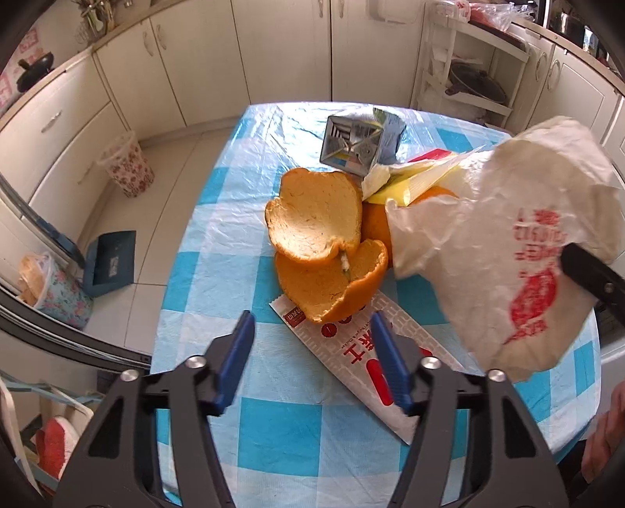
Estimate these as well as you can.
Question: how far apart the yellow packet seen at (413,182) and point (225,296)
Answer: about 0.160 m

Question: At which pixel can you see the flattened silver carton, and how far away, in m?
Answer: (352,143), 0.170 m

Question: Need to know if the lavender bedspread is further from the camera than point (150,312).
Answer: no lavender bedspread visible

